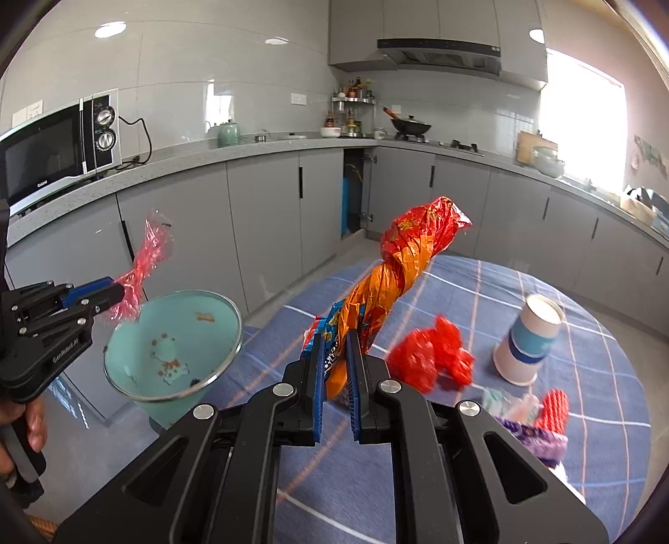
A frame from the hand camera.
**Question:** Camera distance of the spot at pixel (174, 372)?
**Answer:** 41.2 cm.

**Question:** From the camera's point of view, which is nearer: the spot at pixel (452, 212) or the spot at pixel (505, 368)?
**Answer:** The spot at pixel (452, 212).

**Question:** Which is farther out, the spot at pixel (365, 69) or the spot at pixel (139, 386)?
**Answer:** The spot at pixel (365, 69).

